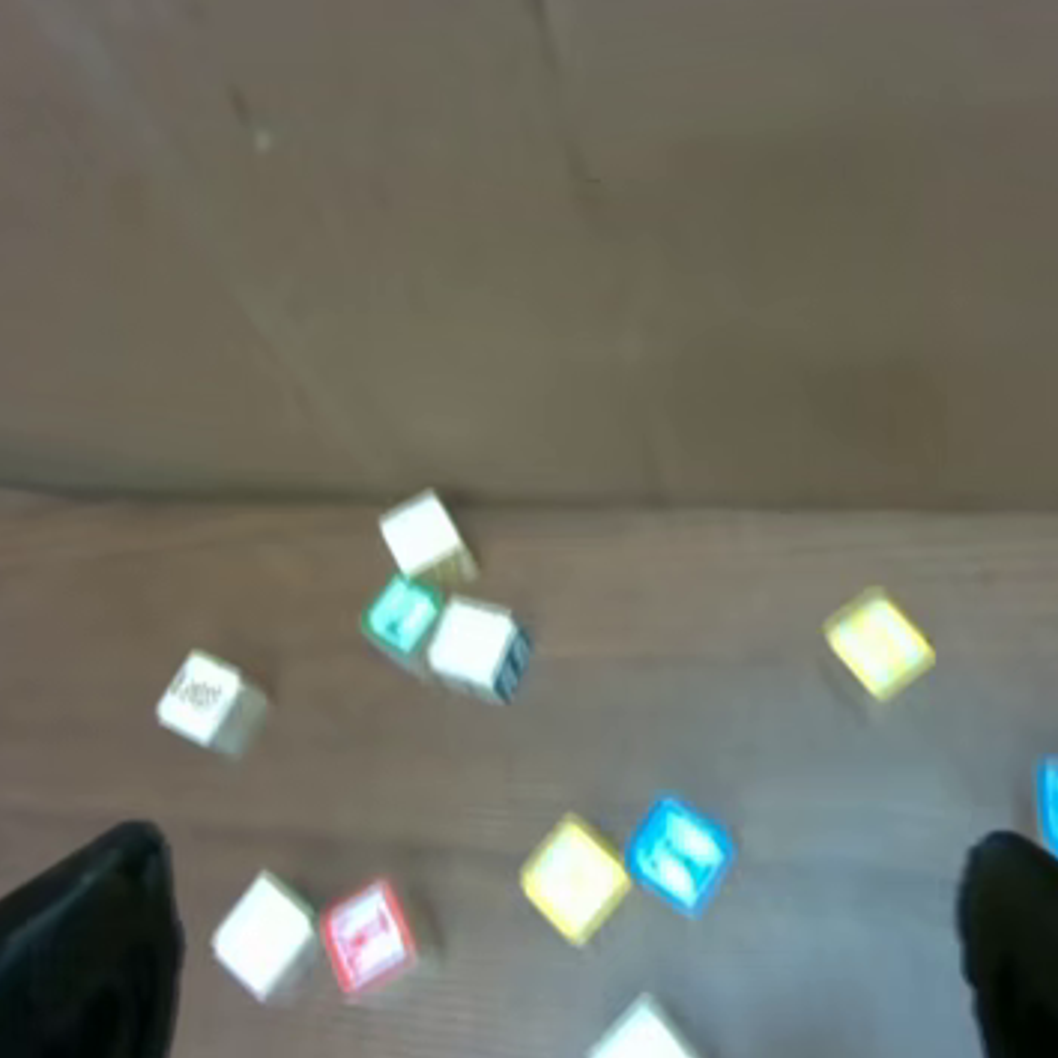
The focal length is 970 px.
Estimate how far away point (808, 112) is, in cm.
26.2
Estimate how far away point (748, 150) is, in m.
0.275
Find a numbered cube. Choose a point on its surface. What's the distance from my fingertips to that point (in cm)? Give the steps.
Where the fingertips would meet: pixel (590, 878), depth ~ 9.5 cm
Numbered cube: pixel (213, 706), depth ~ 41.8 cm
Ahead = object depth - fingertip depth = 41.8 - 9.5 = 32.3 cm
Right of the fingertips ~ -16.4 cm
Down from the fingertips ~ 4.5 cm
Straight-line distance = sqrt(ahead**2 + right**2 + down**2) = sqrt(32.3**2 + (-16.4)**2 + 4.5**2) = 36.5 cm
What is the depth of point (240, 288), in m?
0.361
